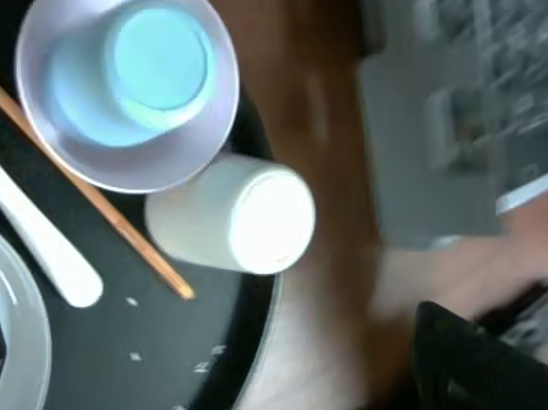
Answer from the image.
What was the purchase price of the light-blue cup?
The photograph cannot reveal that.
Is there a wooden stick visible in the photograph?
Yes, a wooden stick is visible.
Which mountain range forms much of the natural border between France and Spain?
The Pyrenees.
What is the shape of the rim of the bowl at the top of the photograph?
The rim of the bowl is round.
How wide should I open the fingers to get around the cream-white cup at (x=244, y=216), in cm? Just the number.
6.3
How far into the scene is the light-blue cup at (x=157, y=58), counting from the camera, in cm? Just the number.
19.0
